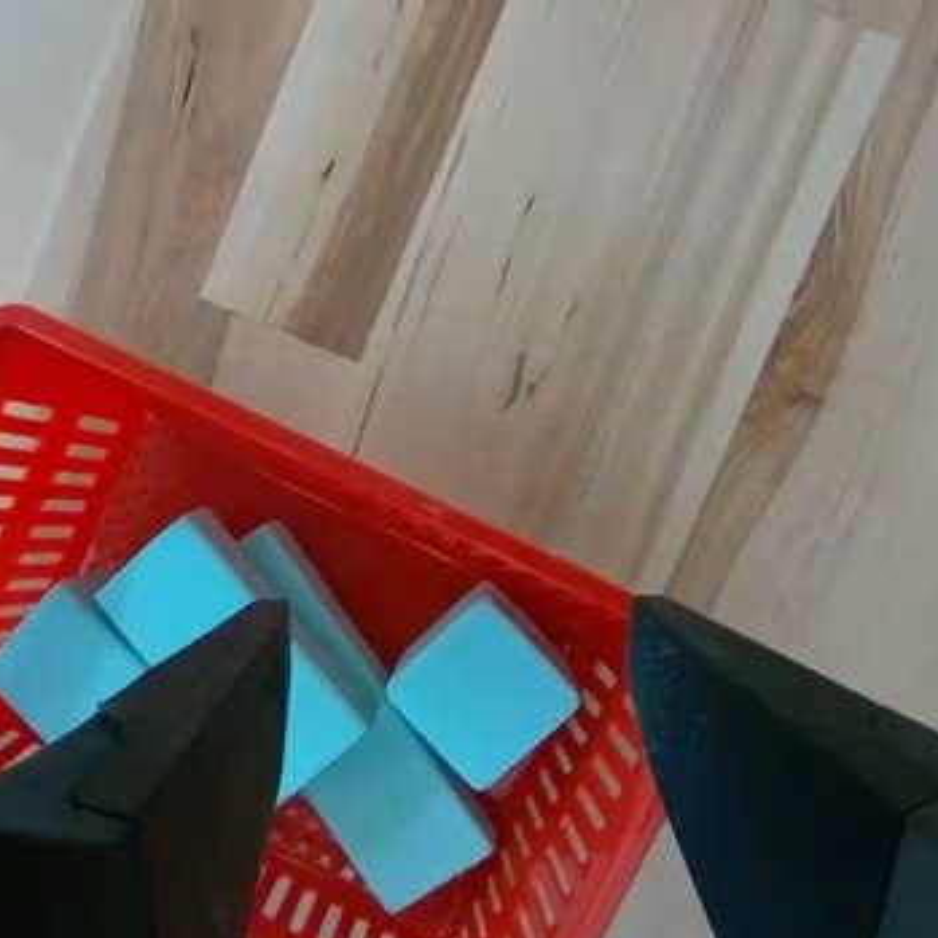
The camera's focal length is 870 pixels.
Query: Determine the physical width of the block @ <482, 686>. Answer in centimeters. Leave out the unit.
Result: 3.2
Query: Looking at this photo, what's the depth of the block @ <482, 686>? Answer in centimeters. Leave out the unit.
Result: 17.8
